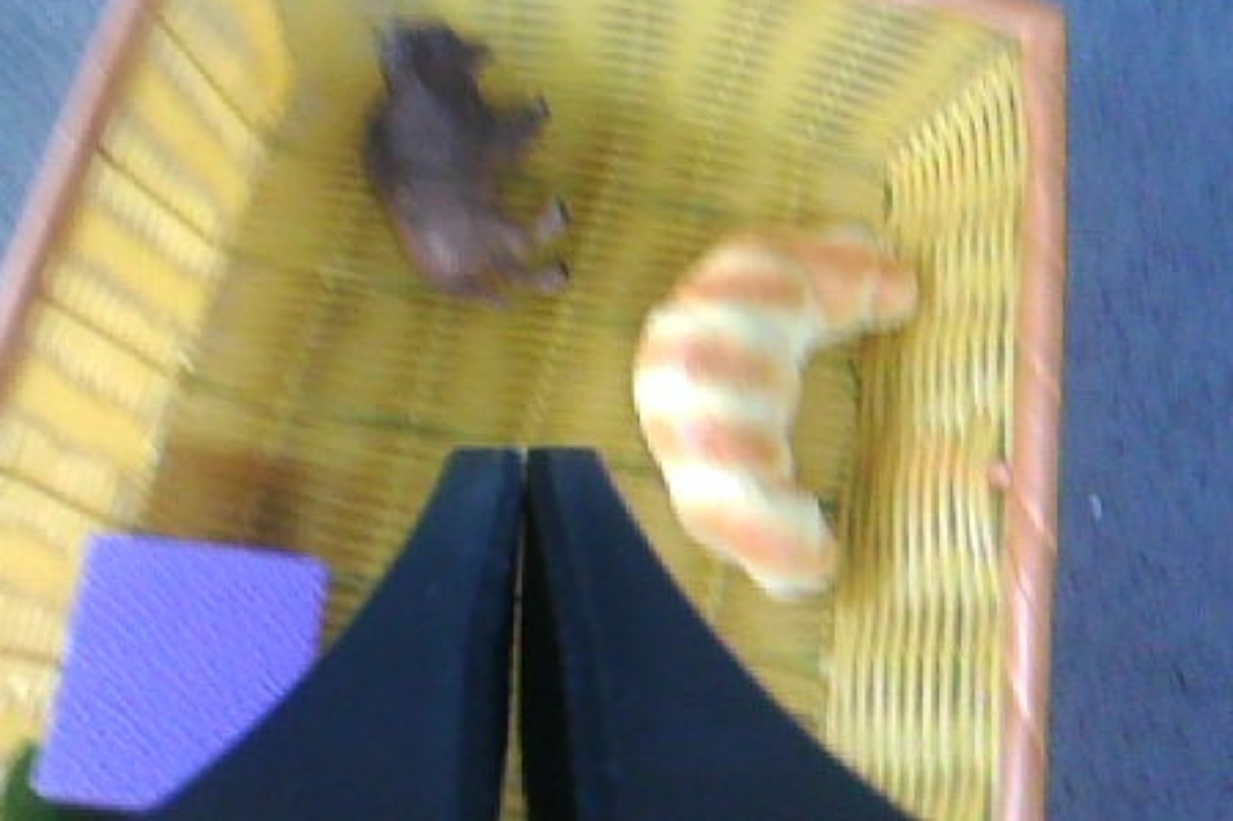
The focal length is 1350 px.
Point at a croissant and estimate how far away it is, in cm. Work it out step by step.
Location: (729, 344)
Opposite edges: (707, 548), (807, 231)
Size in the image = √((807 − 707)² + (548 − 231)²) = 332 px
Real size ≈ 10.2 cm
Depth = focal length × real size ÷ size in the image = 1350 × 10.2 ÷ 332 = 41.5 cm
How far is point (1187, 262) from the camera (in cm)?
46.7
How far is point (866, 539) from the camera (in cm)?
40.6
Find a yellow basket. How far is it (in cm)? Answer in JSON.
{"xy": [215, 358], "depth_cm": 42.8}
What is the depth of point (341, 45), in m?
0.46
